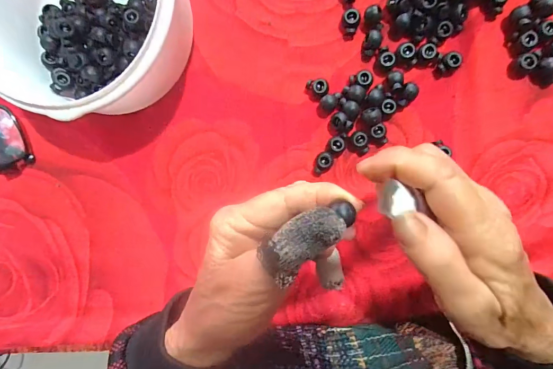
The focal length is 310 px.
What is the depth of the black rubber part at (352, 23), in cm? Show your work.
Edges: (352, 8), (349, 38)
Actual size ~ 2.6 cm
Apparent size = sqrt((352 - 349)**2 + (38 - 8)**2) = 30 px
Distance from the camera = focal length * actual size / apparent size = 310 * 2.6 / 30 = 26.9 cm
